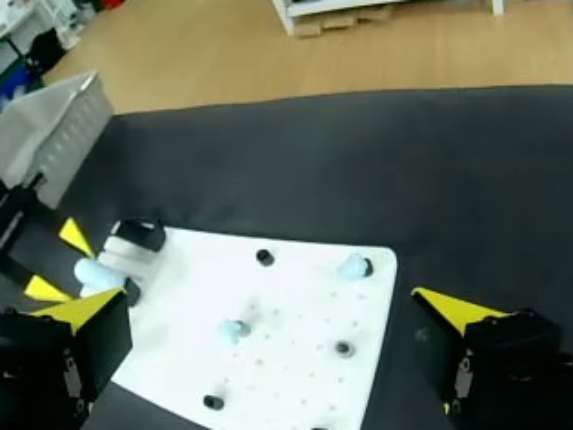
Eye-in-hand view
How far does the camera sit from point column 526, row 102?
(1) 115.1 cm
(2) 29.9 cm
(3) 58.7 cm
(2) 29.9 cm
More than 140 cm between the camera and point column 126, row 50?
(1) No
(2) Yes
(2) Yes
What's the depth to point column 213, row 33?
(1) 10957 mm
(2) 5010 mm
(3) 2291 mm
(3) 2291 mm
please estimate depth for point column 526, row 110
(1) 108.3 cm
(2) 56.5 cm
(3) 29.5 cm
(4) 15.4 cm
(3) 29.5 cm
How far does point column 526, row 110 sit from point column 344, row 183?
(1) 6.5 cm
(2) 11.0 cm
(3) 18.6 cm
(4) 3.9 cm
(3) 18.6 cm
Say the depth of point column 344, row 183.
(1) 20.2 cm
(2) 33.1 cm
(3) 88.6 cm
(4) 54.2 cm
(2) 33.1 cm
